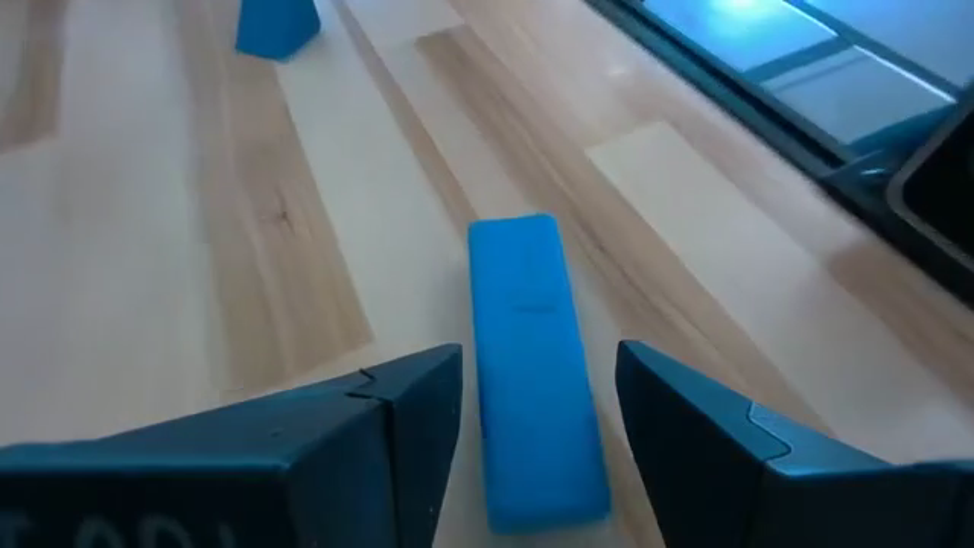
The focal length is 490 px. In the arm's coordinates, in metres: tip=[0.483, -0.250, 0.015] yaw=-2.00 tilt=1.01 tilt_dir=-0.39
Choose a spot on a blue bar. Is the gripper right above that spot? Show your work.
Blue bar: pixel (530, 361)
Where the gripper would land: (537, 364)
Gap right in the picture ≈ -0.001 m
Gap up in the picture ≈ -0.004 m
Picture right, in the arm's axes = (cos(yaw), sin(yaw)) = (cos(-2.00), sin(-2.00)) = (-0.416, -0.909)
Picture up, in the arm's axes = (-sin(yaw), cos(yaw)) = (0.909, -0.416)
Move = gap right × picture right + gap up × picture up = -0.001 × (-0.416, -0.909) + (-0.004) × (0.909, -0.416) = (-0.003, 0.003) m
Goal = tip + move = (0.483, -0.250) + (-0.003, 0.003) = (0.480, -0.247) m
Length of the move = √((-0.003)² + 0.003²) = 0.004 m
Lined up (within 0.02 m)? 0.004 < 0.02, so yes
